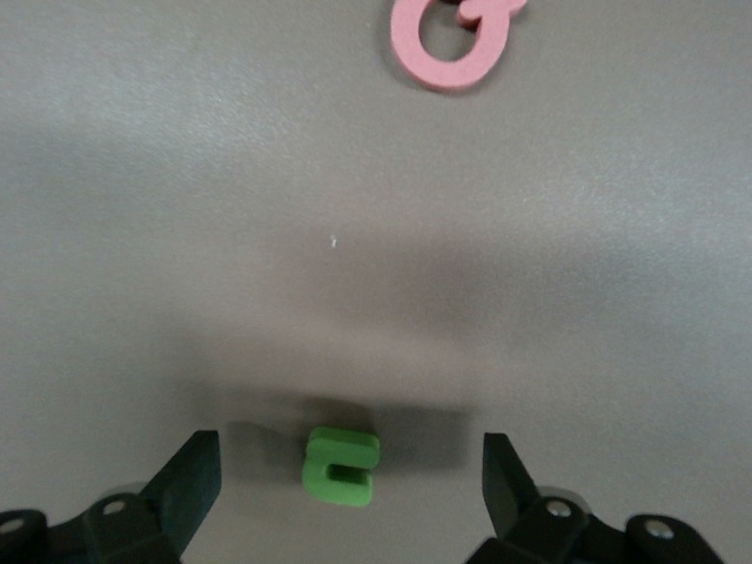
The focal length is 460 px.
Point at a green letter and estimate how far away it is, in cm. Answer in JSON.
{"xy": [342, 464], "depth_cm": 15.0}
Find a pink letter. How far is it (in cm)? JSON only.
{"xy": [452, 41], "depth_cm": 13.4}
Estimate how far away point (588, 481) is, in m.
0.16
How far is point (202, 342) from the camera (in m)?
0.15
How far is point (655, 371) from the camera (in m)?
0.15
